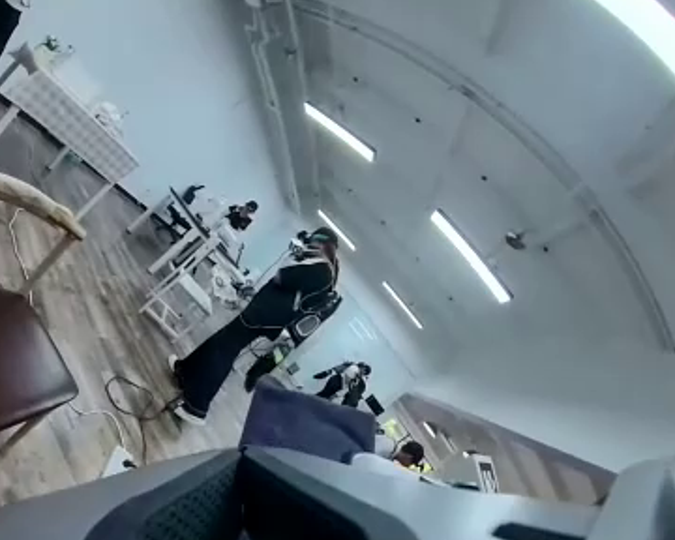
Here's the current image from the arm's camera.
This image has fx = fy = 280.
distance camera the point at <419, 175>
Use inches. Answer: Roughly 165.4 inches from the viewpoint.
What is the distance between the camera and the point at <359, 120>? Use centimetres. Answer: Depth: 428.5 centimetres.
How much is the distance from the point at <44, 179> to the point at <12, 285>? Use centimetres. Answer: My estimate is 155.6 centimetres.
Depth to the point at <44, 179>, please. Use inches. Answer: The depth is 60.6 inches.
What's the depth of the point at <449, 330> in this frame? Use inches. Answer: Approximately 241.9 inches.
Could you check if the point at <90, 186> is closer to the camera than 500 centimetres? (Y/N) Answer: Y
